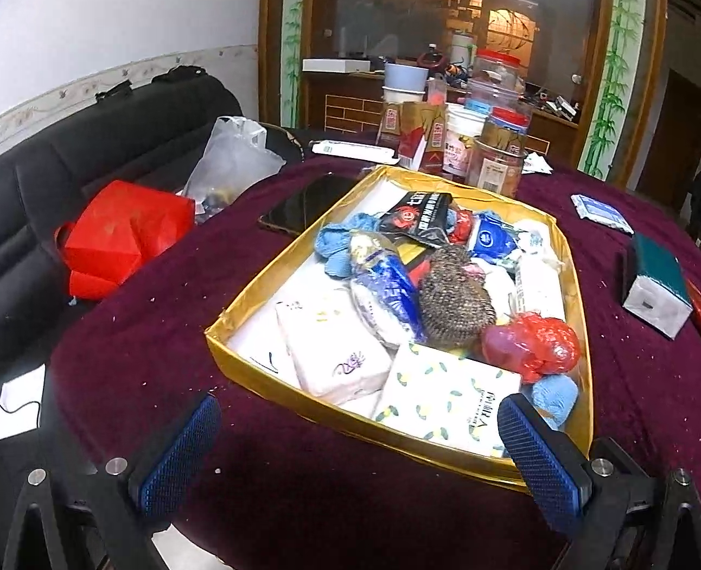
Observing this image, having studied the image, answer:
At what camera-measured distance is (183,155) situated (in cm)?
106.7

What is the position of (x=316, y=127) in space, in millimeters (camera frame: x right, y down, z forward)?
(-166, -755, 1472)

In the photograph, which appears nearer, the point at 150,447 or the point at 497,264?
the point at 150,447

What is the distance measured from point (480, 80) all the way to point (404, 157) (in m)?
0.225

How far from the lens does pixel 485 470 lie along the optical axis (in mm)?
145

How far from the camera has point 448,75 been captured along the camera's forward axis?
111.3 cm

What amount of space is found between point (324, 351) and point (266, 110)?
1715mm

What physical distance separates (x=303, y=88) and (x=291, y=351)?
4.992ft

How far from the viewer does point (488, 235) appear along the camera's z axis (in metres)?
0.302

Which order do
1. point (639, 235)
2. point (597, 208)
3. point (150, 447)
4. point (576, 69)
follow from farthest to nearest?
point (576, 69), point (597, 208), point (639, 235), point (150, 447)

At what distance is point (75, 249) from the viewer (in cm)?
60.9

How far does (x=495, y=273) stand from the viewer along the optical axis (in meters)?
0.254

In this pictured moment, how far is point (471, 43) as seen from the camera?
109.8cm

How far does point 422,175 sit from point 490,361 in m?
0.278

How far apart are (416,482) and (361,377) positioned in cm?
6.9

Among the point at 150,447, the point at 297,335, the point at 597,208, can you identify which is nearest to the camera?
the point at 150,447

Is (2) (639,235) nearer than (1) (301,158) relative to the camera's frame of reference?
Yes

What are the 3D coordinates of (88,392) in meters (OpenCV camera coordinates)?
(-0.188, 0.074, 0.174)

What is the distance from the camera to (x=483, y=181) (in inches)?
17.00

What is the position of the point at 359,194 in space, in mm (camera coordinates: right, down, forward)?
(9, -98, 353)

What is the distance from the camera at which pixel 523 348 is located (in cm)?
16.8

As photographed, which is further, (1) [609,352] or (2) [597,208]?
(2) [597,208]

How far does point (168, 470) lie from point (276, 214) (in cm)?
32.2
